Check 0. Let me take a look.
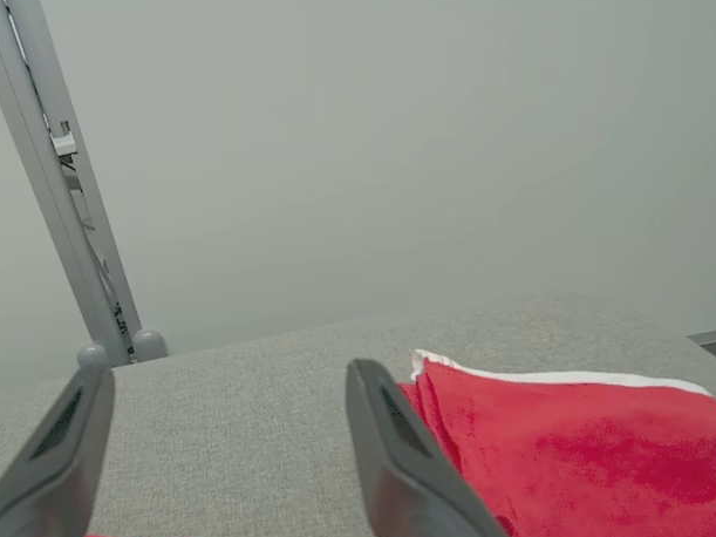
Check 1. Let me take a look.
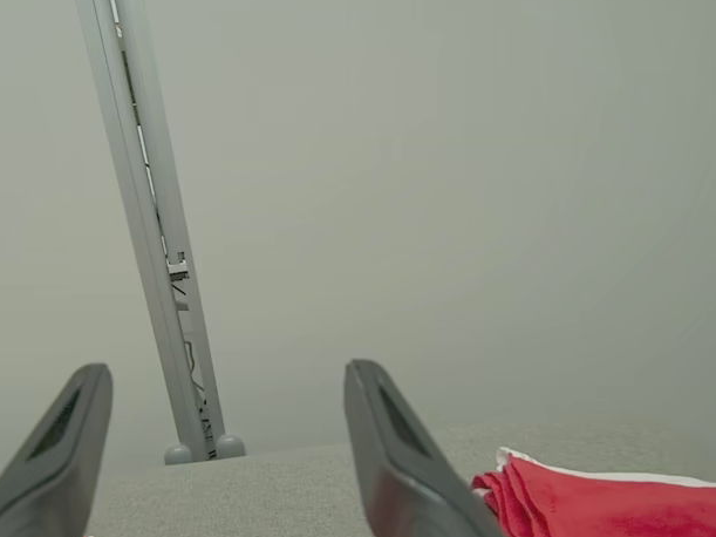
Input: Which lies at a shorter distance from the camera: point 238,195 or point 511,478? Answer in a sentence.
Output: Of point 238,195 and point 511,478, the one in front from the camera's view is point 511,478.
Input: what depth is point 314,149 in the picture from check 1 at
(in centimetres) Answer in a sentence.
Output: Seen from the camera, point 314,149 in the picture from check 1 lies at a depth of 69.3cm.
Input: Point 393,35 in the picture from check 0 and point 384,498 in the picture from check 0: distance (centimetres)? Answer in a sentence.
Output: The actual distance between point 393,35 in the picture from check 0 and point 384,498 in the picture from check 0 is close to 59.1cm.
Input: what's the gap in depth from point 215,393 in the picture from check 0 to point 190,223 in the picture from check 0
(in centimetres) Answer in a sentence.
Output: The depth of point 190,223 in the picture from check 0 exceeds that of point 215,393 in the picture from check 0 by 28.5cm.
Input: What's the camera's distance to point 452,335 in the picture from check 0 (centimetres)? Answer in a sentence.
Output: The estimated depth of point 452,335 in the picture from check 0 from the camera is 40.6cm.
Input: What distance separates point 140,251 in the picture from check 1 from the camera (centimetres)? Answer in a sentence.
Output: The range from the camera to point 140,251 in the picture from check 1 is 67.4cm.
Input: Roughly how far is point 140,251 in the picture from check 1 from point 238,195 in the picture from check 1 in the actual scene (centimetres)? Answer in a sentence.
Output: Between point 140,251 in the picture from check 1 and point 238,195 in the picture from check 1, the distance is 14.0cm.
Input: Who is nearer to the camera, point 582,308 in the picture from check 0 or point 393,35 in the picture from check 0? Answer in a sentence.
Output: Comparing point 582,308 in the picture from check 0 with point 393,35 in the picture from check 0, the nearer to the camera is point 582,308 in the picture from check 0.
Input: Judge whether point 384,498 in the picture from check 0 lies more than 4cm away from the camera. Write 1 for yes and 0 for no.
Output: 1
